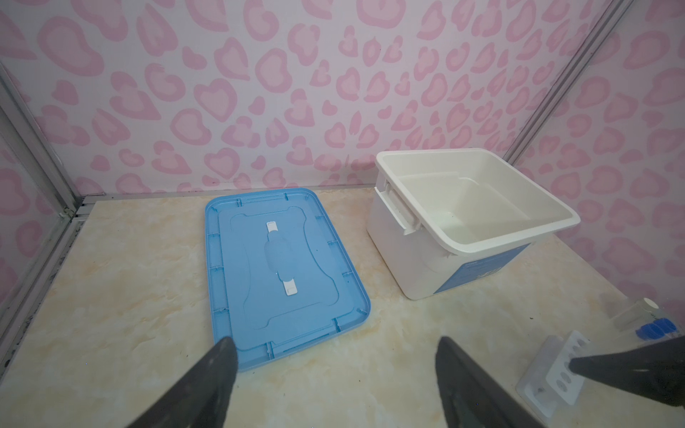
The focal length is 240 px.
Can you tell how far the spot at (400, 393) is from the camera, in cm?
33.9 cm from the camera.
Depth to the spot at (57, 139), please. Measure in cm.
Estimated at 42.7 cm.
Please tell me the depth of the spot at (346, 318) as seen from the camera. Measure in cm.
Estimated at 39.8 cm.
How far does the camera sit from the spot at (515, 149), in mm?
The depth is 796 mm.
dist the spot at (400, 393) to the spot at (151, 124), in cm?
Just about 60.5 cm.
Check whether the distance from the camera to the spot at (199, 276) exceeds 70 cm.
no
